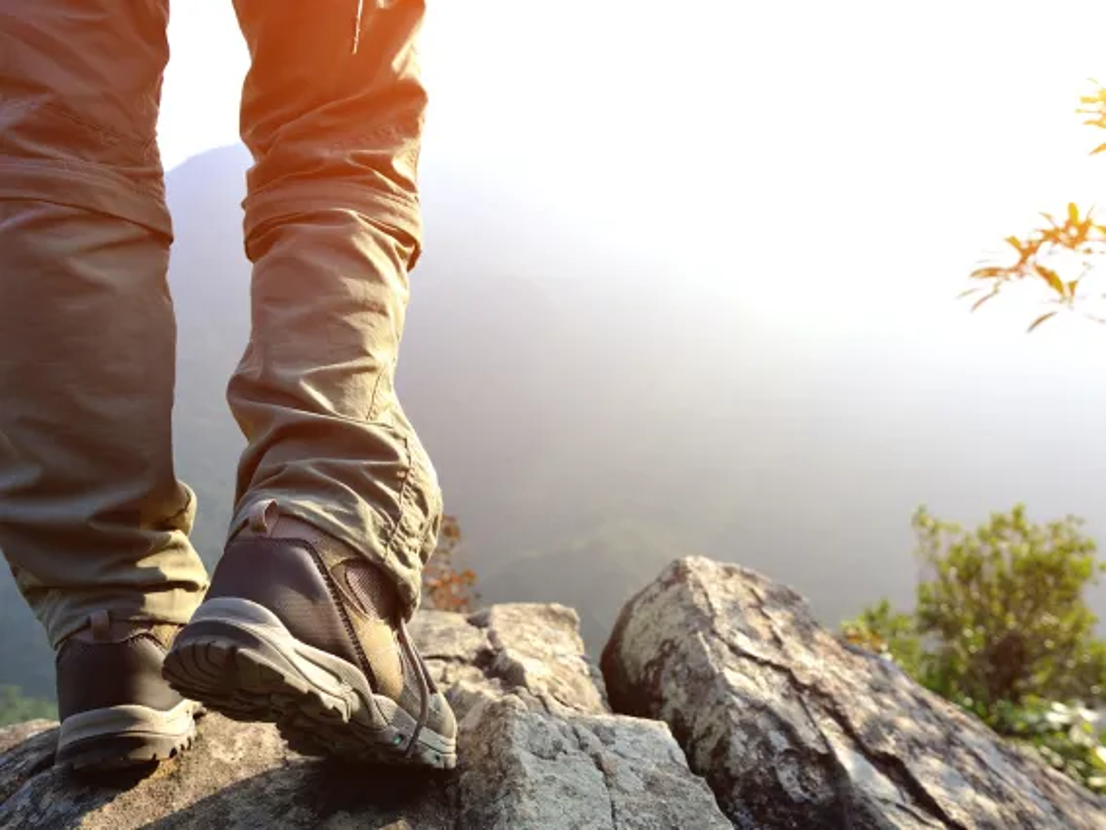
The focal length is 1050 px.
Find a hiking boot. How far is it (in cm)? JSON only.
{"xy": [314, 651], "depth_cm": 68.7}
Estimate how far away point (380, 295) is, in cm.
83.1
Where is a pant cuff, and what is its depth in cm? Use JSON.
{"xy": [115, 604], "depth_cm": 82.2}
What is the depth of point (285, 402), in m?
0.77
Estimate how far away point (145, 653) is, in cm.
82.5
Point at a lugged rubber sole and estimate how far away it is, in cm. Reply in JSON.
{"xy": [293, 688], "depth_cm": 65.6}
